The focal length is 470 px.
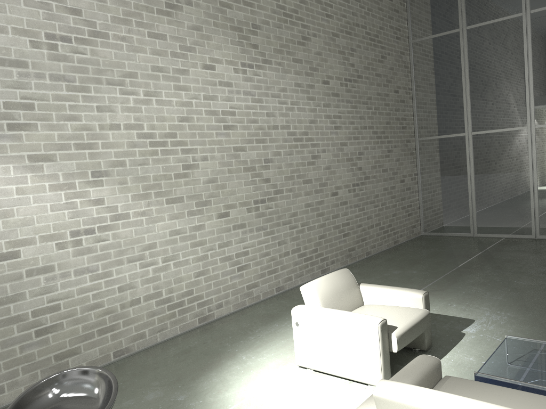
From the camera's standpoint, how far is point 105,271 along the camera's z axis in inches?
177

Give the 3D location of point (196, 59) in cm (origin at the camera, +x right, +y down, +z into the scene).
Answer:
(-87, -166, 539)

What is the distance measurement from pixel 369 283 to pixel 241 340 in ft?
7.95

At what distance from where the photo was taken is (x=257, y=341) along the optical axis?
4754mm

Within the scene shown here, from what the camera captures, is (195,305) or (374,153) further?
(374,153)

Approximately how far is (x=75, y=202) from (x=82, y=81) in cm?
111

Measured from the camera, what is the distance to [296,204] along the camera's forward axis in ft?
22.2

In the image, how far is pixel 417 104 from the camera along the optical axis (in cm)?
968

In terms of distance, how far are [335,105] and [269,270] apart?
2.96 m

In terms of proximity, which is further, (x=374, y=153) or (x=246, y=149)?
(x=374, y=153)

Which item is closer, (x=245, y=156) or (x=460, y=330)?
(x=460, y=330)

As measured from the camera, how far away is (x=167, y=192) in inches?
199

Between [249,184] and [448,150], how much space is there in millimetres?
5133

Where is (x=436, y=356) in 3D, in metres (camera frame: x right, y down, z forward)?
(1.40, 1.30, 4.05)

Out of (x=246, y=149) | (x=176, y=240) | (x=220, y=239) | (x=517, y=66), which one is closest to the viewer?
(x=176, y=240)

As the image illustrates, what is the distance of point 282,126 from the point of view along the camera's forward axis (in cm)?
655

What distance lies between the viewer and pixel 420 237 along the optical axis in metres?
9.69

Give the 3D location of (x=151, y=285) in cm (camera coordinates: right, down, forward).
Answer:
(-126, 84, 490)

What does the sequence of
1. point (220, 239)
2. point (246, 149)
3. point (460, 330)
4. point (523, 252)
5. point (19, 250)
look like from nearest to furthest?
point (19, 250), point (460, 330), point (220, 239), point (246, 149), point (523, 252)

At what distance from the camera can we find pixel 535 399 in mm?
2451

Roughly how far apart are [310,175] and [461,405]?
17.2ft

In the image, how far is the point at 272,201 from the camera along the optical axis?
6367 mm

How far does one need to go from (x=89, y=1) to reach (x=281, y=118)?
2.88 metres
